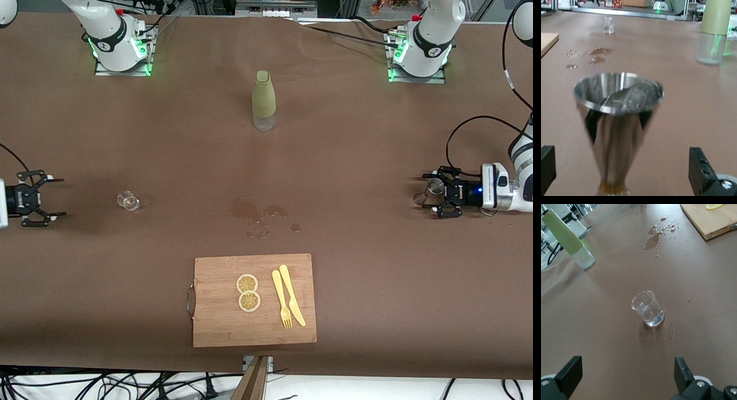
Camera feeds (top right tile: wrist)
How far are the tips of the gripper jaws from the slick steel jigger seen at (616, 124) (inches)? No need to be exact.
Roughly 2 inches.
